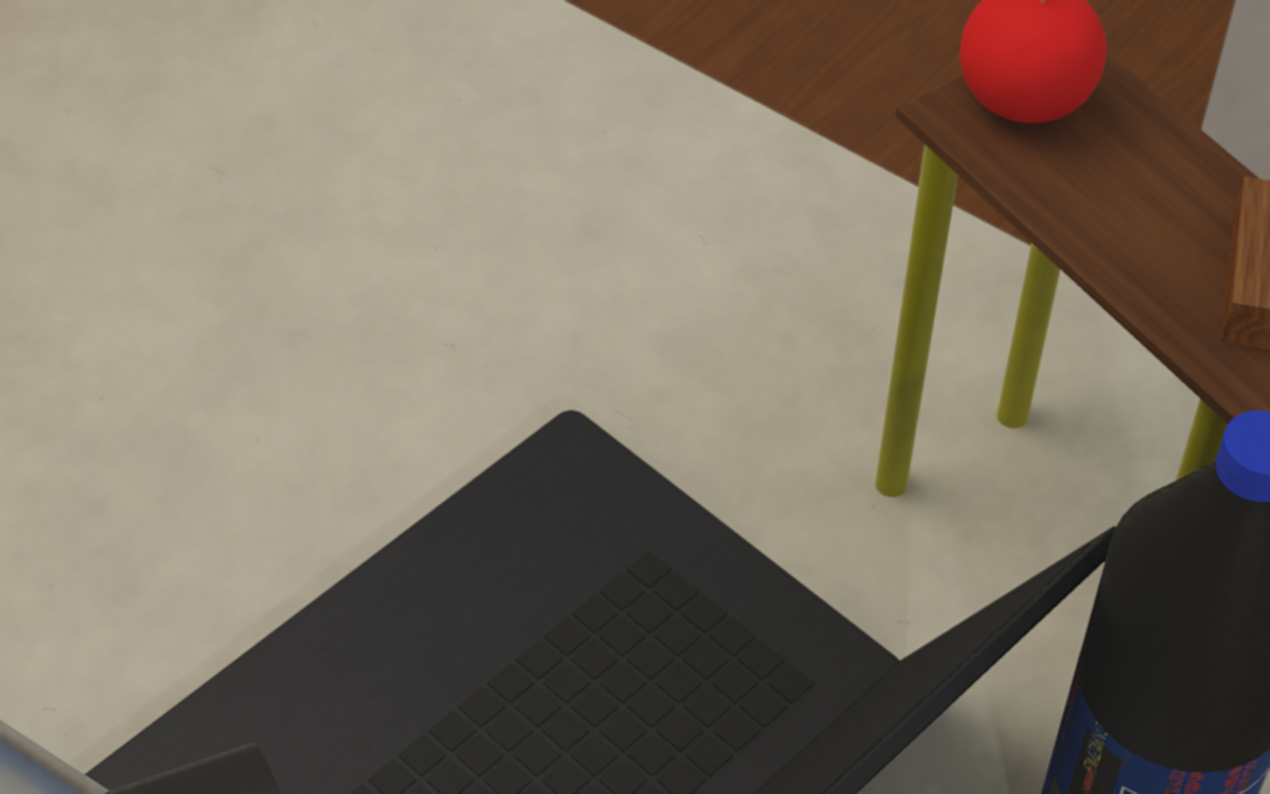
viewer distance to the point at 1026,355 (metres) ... 1.24
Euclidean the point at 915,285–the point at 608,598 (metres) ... 0.22
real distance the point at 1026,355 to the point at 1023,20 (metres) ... 0.26
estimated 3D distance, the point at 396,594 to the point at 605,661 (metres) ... 0.11
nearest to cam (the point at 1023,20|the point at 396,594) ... point at 1023,20
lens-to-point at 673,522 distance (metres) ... 1.23
